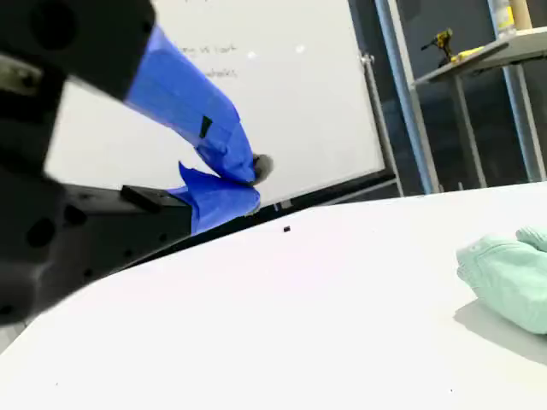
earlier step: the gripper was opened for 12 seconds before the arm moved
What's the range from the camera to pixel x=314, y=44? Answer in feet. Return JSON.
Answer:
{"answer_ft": 3.8}
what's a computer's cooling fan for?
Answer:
it moves air through the computer to keep its parts from overheating.
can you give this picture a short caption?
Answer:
robot gripper near a crumpled mint cloth
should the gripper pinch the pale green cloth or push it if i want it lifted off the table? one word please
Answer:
pinch
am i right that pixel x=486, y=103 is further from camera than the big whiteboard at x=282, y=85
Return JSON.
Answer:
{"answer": true}
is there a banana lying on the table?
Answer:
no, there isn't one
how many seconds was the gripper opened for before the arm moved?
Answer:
it was opened for 12 seconds.
